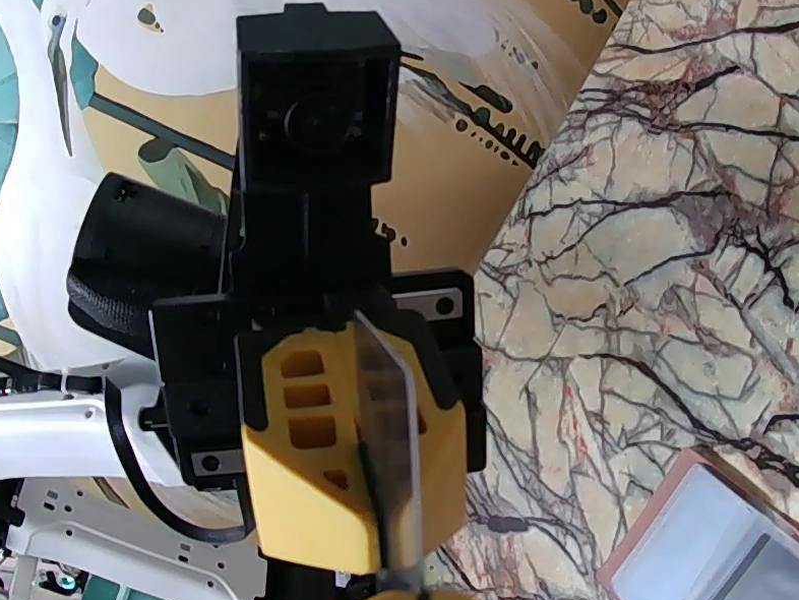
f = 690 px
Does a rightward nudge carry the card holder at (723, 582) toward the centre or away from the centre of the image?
away from the centre
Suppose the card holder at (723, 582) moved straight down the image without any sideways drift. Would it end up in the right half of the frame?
yes
